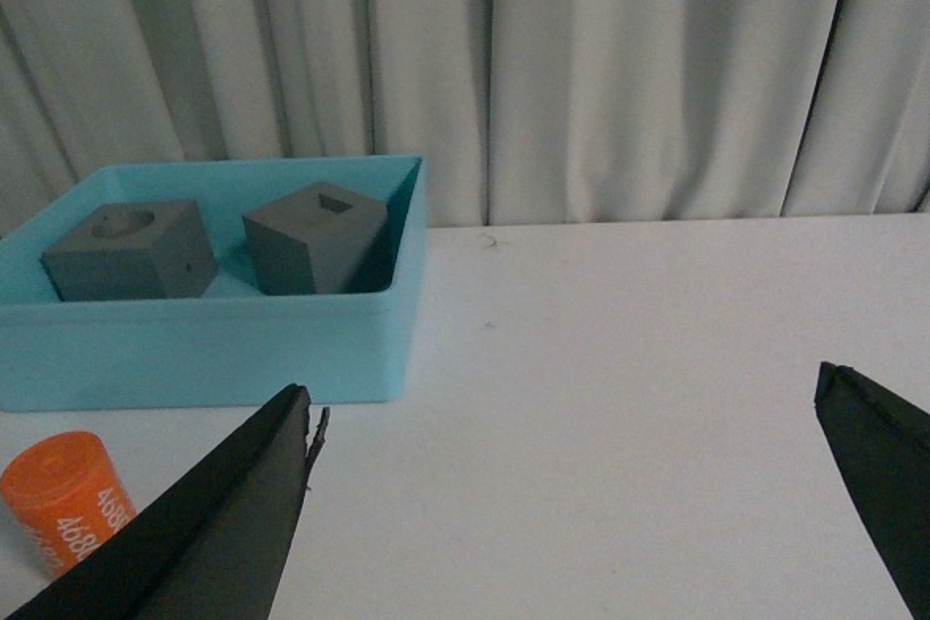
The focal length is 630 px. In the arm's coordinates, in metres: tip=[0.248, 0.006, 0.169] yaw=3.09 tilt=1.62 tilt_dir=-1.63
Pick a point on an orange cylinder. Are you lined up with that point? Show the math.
Orange cylinder: pixel (64, 492)
Spot straight below the gripper: below the picture
Error right in the picture ≈ -0.223 m
Error up in the picture ≈ 0.139 m
Picture right, in the arm's axes = (cos(yaw), sin(yaw)) = (cos(3.09), sin(3.09)) = (-0.999, 0.052)
Picture up, in the arm's axes = (-sin(yaw), cos(yaw)) = (-0.052, -0.999)
Move = error right × picture right + error up × picture up = -0.223 × (-0.999, 0.052) + 0.139 × (-0.052, -0.999) = (0.216, -0.150) m
New position = tip + move = (0.248, 0.006) + (0.216, -0.150) = (0.464, -0.144) m
Length of the move = √(0.216² + (-0.150)²) = 0.263 m
Lined up (within 0.02 m)? 0.263 ≥ 0.02, so no
